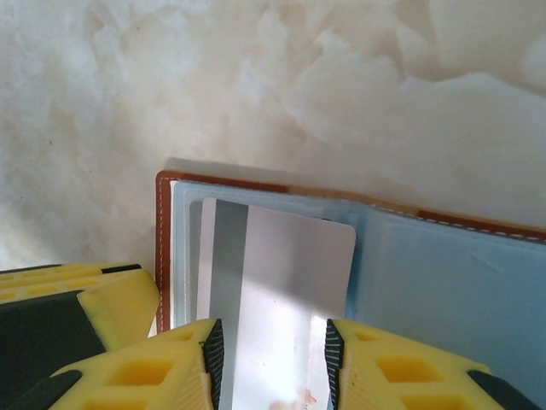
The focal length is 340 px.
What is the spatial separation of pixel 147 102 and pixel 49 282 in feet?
0.265

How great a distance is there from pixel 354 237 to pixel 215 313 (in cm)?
6.5

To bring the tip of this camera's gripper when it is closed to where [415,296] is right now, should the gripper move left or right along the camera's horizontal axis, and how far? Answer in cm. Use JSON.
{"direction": "right", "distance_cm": 4.3}

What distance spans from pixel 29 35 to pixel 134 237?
11.8cm

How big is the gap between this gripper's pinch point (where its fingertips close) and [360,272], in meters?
0.035

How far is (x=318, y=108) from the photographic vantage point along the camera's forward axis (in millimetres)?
108

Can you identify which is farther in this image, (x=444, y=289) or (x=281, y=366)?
(x=281, y=366)

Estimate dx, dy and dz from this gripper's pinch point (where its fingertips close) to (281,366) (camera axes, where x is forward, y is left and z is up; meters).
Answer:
(0.026, -0.002, -0.021)

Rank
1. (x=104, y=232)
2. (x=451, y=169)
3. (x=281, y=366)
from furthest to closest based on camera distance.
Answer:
(x=104, y=232)
(x=281, y=366)
(x=451, y=169)

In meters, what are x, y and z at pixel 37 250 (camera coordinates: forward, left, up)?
(0.201, 0.143, -0.025)

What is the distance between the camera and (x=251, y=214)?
118 millimetres

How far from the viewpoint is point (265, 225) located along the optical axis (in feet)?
0.378

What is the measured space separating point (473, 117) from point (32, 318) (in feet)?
0.439

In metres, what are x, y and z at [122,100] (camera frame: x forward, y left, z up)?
(0.147, 0.067, 0.048)

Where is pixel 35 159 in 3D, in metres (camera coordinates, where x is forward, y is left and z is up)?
(0.185, 0.133, 0.028)

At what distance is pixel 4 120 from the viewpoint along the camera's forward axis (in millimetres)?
193

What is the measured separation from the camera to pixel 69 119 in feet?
0.544

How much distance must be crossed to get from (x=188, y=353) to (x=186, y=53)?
10.8cm

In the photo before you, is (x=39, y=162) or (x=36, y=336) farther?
(x=39, y=162)

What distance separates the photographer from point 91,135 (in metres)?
0.160

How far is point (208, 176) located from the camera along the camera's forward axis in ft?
0.435

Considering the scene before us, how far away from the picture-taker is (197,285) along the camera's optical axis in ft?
0.447

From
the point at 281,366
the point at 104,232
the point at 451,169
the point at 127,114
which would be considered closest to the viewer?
the point at 451,169

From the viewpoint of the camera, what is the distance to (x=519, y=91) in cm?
8.4

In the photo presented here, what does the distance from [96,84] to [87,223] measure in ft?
0.227

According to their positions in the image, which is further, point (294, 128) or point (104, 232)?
point (104, 232)

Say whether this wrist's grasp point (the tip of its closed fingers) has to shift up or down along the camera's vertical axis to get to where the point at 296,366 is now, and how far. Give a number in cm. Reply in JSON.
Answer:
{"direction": "down", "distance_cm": 2.0}
